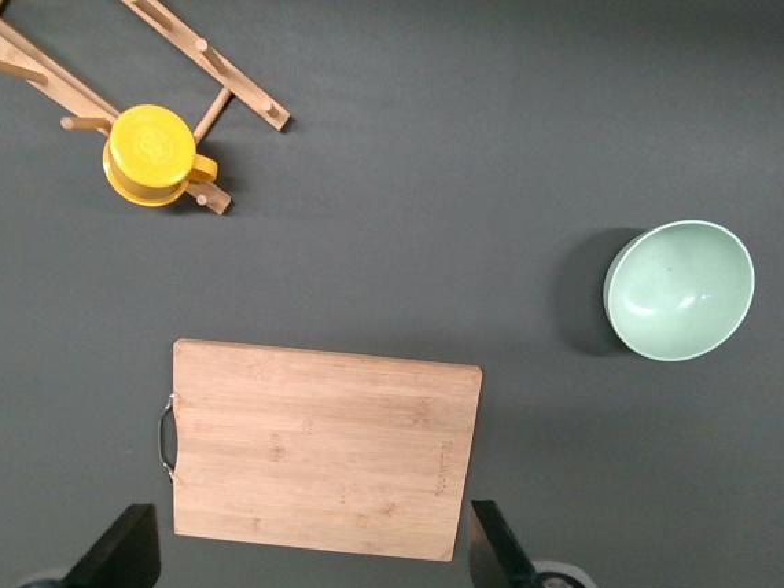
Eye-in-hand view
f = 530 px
For my lab report, what is the width of the wooden cutting board?
Answer:
32.5 centimetres
